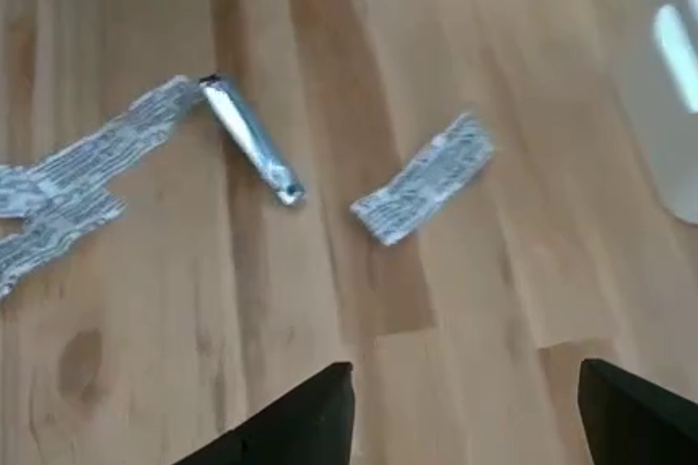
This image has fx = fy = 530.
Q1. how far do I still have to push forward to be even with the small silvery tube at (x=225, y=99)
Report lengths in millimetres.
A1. 181 millimetres.

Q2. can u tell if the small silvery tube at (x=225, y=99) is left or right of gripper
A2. Left.

